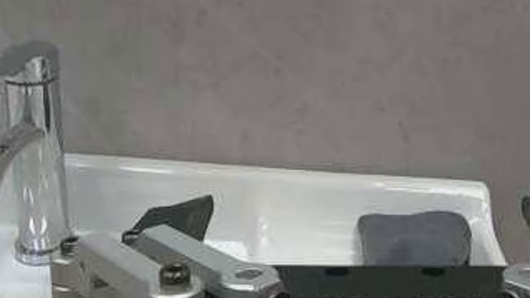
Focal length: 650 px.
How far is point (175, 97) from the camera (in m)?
0.617
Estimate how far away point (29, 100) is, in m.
0.521
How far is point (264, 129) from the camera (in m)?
0.625
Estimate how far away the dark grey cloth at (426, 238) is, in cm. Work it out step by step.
Physical size ≈ 9.4 cm
Edges: (360, 238), (470, 238)
Apparent size = 470 - 360 = 110 px
Distance = focal length × physical size / apparent size = 650 × 9.4 / 110 = 55.5 cm
